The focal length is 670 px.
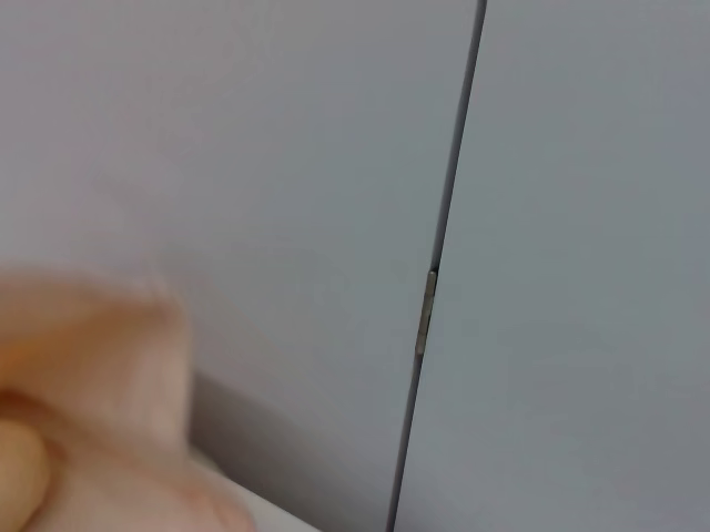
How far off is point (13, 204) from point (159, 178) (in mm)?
149

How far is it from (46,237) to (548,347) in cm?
35.3

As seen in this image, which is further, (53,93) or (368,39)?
(53,93)

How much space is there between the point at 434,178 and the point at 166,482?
0.236 meters

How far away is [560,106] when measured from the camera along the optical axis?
270 millimetres

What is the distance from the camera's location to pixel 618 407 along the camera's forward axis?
0.993 ft

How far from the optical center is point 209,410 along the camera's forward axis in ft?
1.468

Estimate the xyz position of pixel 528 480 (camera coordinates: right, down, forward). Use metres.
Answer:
(0.084, 0.107, 0.341)

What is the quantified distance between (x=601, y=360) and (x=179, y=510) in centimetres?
24.4

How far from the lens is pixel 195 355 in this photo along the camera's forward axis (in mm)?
436

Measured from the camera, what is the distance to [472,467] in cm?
35.6

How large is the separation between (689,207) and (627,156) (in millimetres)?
30

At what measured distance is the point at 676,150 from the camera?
0.254m

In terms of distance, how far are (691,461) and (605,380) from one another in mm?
49

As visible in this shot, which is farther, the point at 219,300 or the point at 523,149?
the point at 219,300

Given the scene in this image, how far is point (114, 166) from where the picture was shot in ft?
1.368

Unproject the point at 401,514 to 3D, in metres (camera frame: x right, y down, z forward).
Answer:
(0.022, 0.143, 0.392)

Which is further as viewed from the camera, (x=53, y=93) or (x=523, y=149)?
(x=53, y=93)

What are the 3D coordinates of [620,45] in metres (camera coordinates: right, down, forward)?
(0.096, -0.082, 0.251)

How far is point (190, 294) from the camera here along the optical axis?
16.53 inches

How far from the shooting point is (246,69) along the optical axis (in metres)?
0.339
